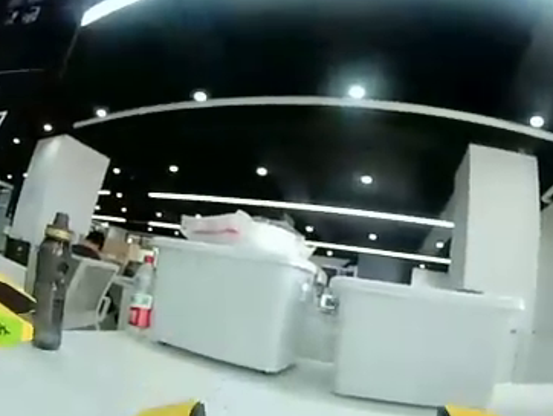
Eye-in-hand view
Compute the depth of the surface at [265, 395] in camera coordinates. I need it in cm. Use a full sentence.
Seen from the camera, the surface at [265, 395] lies at a depth of 49 cm.
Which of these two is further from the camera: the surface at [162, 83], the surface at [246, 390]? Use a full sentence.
Comparing the surface at [246, 390] and the surface at [162, 83], the more distant object is the surface at [162, 83].
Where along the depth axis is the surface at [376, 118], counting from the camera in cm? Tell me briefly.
The surface at [376, 118] sits 306 cm from the camera.
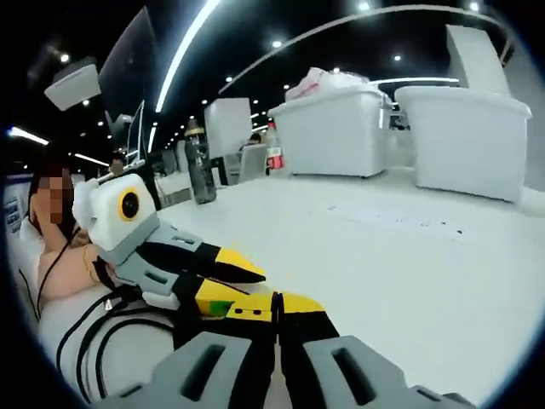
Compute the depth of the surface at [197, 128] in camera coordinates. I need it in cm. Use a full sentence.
Seen from the camera, the surface at [197, 128] lies at a depth of 43 cm.
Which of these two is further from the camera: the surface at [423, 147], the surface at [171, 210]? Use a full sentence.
Comparing the surface at [171, 210] and the surface at [423, 147], the more distant object is the surface at [171, 210].
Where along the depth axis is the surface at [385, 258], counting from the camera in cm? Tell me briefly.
The surface at [385, 258] sits 15 cm from the camera.
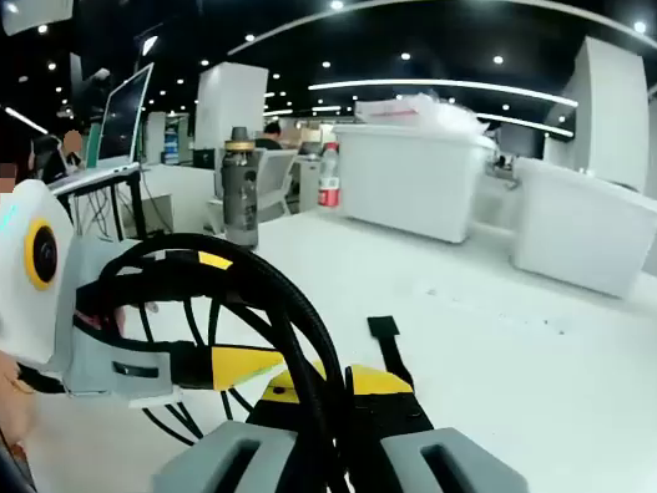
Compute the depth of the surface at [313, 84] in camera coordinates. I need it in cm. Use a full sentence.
Seen from the camera, the surface at [313, 84] lies at a depth of 460 cm.
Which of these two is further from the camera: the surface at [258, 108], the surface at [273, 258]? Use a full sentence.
Comparing the surface at [273, 258] and the surface at [258, 108], the more distant object is the surface at [258, 108].
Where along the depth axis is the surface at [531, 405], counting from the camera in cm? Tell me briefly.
The surface at [531, 405] sits 16 cm from the camera.
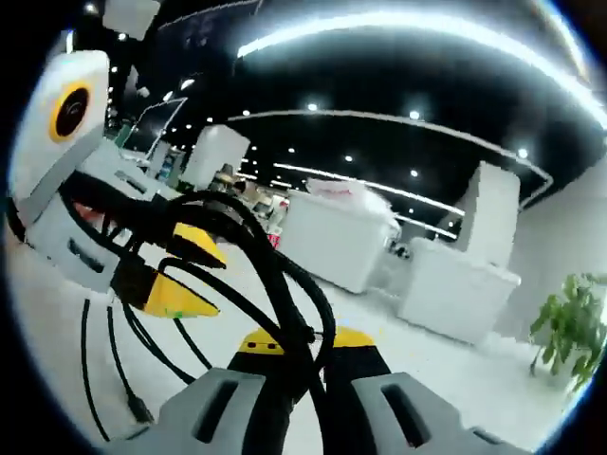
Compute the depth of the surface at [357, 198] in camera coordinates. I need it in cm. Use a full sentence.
Seen from the camera, the surface at [357, 198] lies at a depth of 63 cm.
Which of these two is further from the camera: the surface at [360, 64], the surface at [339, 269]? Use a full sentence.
Comparing the surface at [339, 269] and the surface at [360, 64], the more distant object is the surface at [360, 64].
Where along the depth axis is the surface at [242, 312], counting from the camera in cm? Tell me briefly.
The surface at [242, 312] sits 28 cm from the camera.
